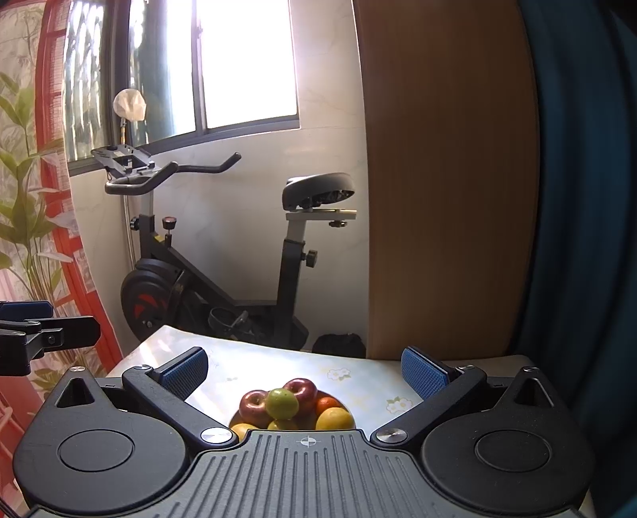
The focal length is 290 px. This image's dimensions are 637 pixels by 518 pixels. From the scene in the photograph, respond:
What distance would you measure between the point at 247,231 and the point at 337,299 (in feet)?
1.564

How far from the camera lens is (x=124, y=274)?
1.303 m

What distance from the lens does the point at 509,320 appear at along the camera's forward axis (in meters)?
0.501

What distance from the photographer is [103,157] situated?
82.6 cm

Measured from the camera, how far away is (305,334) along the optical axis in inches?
42.25

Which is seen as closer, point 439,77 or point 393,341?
point 439,77

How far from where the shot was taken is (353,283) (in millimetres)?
1217

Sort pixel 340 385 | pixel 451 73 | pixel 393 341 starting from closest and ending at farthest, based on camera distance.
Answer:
pixel 451 73 < pixel 340 385 < pixel 393 341

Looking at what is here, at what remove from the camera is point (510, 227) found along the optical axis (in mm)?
430

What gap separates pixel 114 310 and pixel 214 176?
0.811 m

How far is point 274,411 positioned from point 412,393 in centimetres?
25.2

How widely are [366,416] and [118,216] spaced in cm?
139.5

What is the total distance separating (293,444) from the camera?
0.056 metres

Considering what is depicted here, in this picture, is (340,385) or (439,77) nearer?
(439,77)

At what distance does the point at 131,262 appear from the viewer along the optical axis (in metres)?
1.344

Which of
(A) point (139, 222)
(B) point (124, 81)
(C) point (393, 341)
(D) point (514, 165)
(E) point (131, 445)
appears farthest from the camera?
(B) point (124, 81)

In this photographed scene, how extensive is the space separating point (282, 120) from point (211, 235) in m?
0.587

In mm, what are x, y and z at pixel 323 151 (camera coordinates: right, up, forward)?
(65, 465, 1017)

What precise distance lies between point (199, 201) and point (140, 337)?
0.683m

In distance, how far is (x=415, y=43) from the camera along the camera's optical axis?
337 millimetres

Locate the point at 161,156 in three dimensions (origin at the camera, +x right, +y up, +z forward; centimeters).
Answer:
(-64.8, 55.1, 115.3)

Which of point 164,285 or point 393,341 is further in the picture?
point 164,285

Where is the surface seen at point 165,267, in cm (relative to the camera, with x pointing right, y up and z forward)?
(-52.8, 4.4, 103.4)
